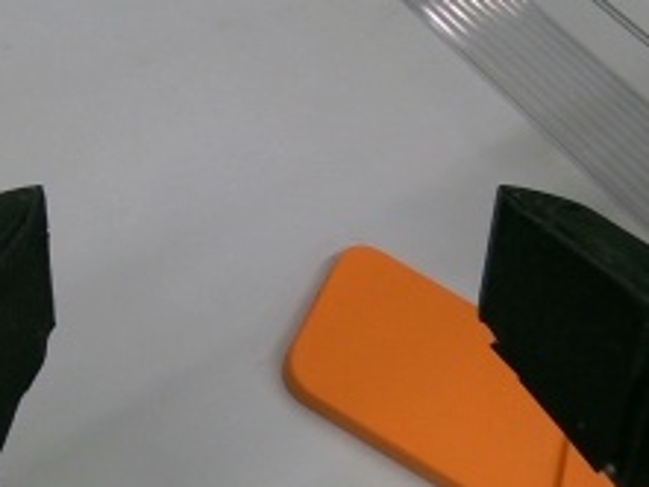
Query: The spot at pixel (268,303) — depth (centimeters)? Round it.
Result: 26 cm
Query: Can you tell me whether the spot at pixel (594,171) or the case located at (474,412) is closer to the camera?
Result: the case located at (474,412)
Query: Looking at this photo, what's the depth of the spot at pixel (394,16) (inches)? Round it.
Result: 16 in
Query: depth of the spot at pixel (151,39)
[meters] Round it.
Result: 0.31 m
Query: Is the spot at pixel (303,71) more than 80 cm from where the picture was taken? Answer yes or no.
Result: no
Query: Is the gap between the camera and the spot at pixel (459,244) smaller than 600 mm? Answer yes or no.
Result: yes
